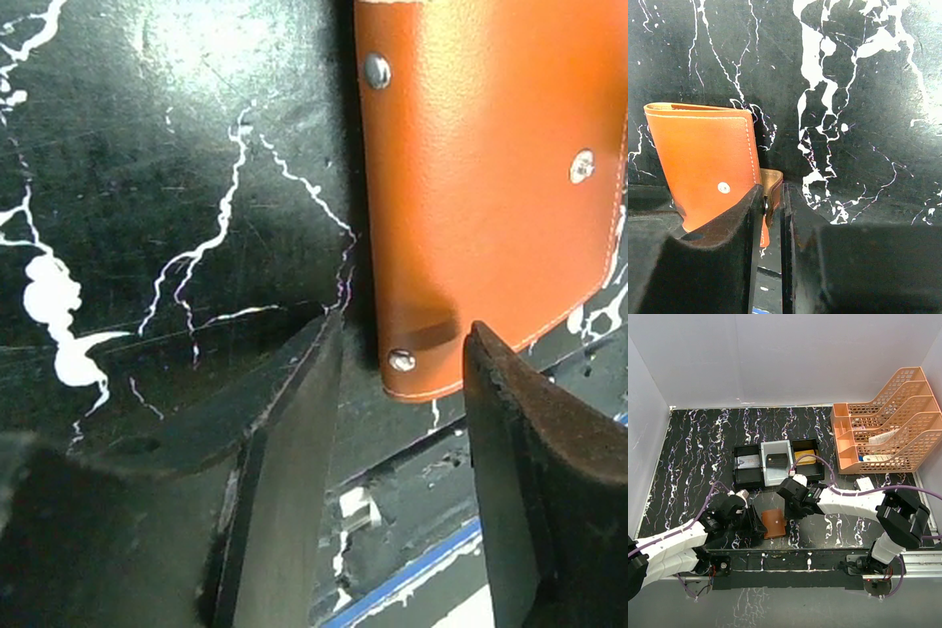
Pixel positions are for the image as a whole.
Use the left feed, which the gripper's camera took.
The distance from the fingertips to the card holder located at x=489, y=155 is 0.046 m.
